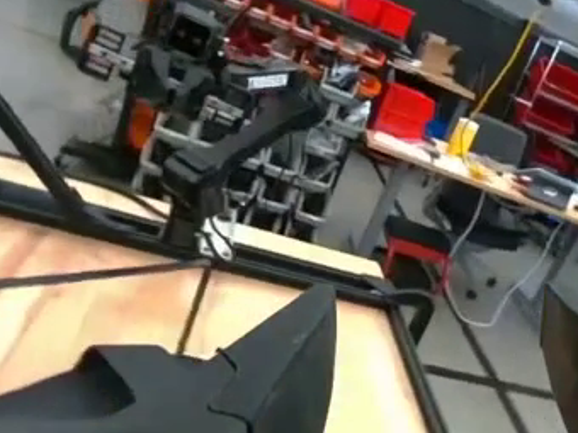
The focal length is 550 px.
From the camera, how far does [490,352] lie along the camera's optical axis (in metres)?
2.694

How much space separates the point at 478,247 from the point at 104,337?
261.8 cm

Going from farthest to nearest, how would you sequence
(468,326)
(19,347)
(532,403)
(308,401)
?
1. (468,326)
2. (532,403)
3. (19,347)
4. (308,401)

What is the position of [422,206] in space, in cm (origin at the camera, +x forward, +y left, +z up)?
(338.3, -84.6, 6.4)

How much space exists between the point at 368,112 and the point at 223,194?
163.9cm

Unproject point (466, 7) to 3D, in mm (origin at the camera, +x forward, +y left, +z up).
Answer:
(4692, -1583, 1869)

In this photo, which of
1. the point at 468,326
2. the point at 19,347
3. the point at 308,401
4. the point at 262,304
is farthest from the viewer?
the point at 468,326

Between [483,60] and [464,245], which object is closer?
[464,245]

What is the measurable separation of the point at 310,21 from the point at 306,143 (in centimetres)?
51.3

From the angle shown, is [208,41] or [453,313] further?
[453,313]

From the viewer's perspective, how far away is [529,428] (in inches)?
87.45

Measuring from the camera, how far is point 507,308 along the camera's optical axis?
3.256 meters

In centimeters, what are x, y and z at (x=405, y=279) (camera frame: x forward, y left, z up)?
(299.1, -65.1, -35.0)

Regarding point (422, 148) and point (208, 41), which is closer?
point (208, 41)

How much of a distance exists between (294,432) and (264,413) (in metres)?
0.014

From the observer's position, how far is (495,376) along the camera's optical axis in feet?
8.258

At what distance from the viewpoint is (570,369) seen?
0.084m

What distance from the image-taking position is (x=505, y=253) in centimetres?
382.3

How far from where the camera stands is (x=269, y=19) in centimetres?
220.9

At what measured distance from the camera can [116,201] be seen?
95.5 centimetres

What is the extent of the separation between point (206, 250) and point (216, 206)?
71 mm

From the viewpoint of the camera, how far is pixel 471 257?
11.032ft

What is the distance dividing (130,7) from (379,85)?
116.0 cm
